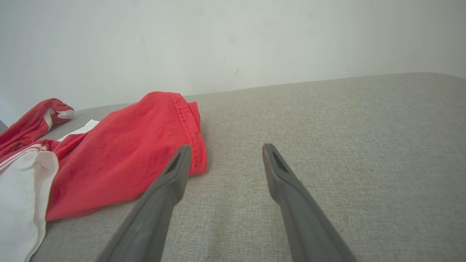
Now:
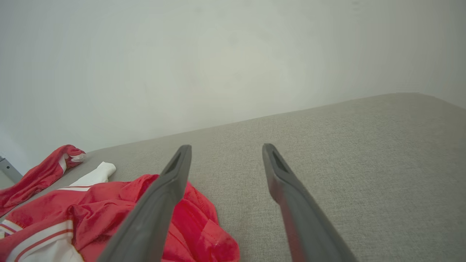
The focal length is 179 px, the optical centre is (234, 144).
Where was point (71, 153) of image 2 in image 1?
[58, 108]
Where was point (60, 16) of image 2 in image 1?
out of view
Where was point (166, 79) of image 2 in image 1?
[166, 33]
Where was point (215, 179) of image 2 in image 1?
[217, 147]
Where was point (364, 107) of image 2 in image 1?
[391, 83]
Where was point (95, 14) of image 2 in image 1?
out of view
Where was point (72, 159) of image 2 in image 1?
[59, 115]
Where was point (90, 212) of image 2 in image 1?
[67, 171]
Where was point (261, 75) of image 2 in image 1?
[275, 37]
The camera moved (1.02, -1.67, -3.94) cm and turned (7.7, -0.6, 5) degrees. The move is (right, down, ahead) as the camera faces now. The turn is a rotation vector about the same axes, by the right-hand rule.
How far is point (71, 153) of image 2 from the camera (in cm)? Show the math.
Match in image 1: (58, 108)
Lens distortion: too large to triangulate
Depth by eye ≈ 45.6 cm
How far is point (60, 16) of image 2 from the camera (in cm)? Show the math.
Match in image 1: out of view, so can't triangulate
Depth by eye ≈ 53.9 cm
